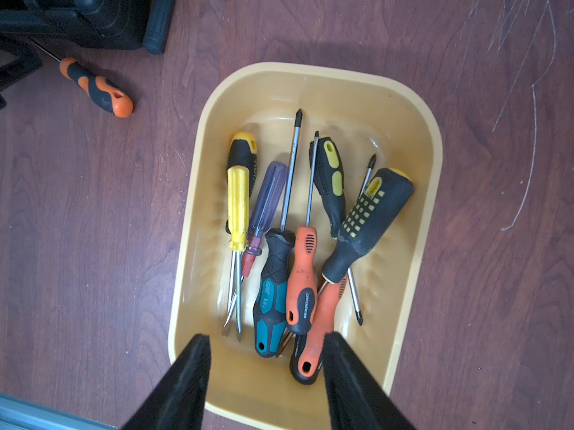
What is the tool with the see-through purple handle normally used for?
Turning screws

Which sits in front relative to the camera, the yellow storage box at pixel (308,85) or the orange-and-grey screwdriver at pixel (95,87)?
The yellow storage box is in front.

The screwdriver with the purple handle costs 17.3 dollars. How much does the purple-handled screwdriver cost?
17.3 dollars

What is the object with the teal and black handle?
A screwdriver

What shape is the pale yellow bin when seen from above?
Rectangle with rounded corners

